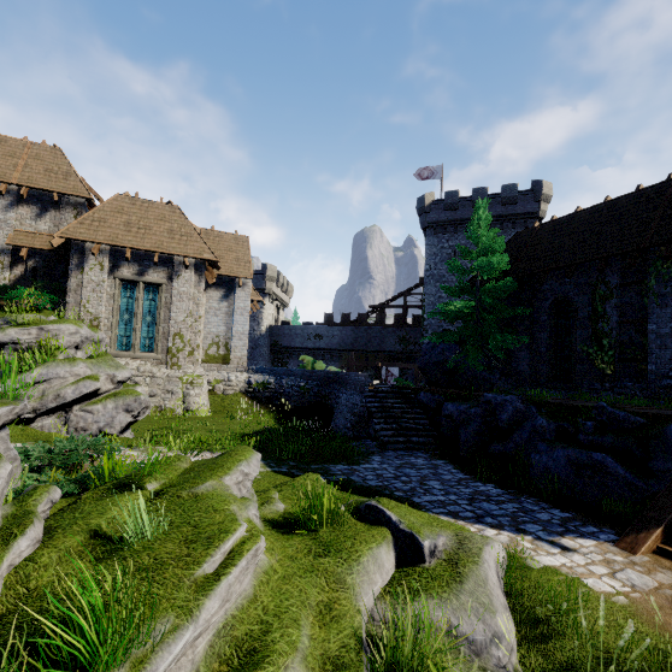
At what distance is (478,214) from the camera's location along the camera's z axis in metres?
19.7

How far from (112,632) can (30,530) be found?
2094 millimetres

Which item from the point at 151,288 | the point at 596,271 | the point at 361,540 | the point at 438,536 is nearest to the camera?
the point at 361,540

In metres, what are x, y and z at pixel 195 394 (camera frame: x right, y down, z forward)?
(-6.99, 2.93, 18.71)

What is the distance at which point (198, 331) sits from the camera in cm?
1938

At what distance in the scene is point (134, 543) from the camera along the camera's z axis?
14.1 feet

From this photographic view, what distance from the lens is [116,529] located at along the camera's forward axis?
4655 mm

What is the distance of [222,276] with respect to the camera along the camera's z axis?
2302 cm

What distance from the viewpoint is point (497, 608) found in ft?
15.5

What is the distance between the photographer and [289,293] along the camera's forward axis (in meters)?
54.0

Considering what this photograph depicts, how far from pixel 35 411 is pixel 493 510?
12.0m

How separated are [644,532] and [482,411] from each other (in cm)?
620

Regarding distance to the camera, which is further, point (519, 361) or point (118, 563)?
point (519, 361)

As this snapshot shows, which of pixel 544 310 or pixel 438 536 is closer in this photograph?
pixel 438 536

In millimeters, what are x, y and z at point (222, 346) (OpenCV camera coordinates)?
(-6853, 655, 22778)

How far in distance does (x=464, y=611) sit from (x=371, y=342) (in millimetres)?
37945

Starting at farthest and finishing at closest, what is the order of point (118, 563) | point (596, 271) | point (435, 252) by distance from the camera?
point (435, 252)
point (596, 271)
point (118, 563)

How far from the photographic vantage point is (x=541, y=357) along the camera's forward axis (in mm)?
19037

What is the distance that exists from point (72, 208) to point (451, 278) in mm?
31295

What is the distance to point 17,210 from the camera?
61.7ft

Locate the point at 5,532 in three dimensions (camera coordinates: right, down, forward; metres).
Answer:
(-3.75, 2.24, 4.10)

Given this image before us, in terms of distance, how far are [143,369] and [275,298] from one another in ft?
97.8
